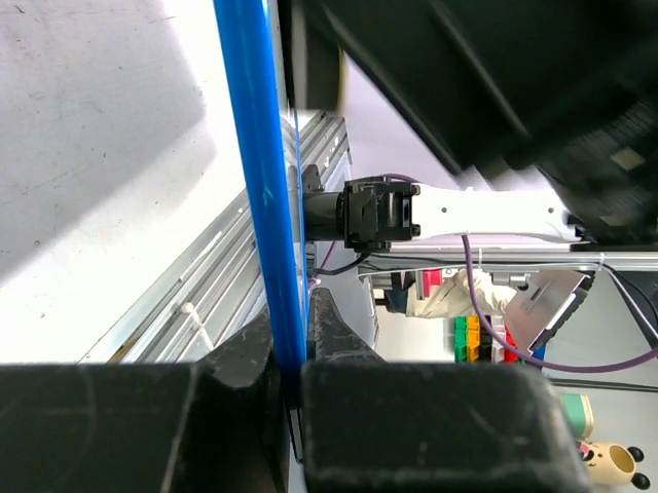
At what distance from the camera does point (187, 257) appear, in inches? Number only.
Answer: 12.6
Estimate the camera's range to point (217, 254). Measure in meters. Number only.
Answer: 0.364
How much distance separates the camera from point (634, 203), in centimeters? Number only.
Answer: 19.5
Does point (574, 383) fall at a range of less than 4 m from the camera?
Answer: yes
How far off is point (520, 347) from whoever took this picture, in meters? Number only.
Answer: 0.816
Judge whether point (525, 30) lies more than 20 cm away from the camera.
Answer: no
